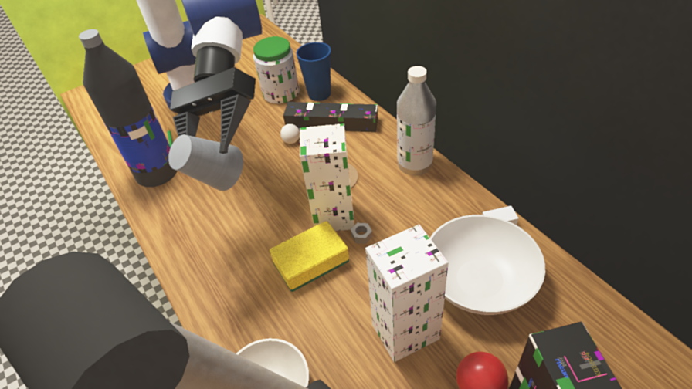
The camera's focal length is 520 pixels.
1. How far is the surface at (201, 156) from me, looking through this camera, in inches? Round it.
27
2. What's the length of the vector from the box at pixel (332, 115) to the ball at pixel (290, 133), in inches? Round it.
4
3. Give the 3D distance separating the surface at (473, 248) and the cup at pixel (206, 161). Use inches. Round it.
18
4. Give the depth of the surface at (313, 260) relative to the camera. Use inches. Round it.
32
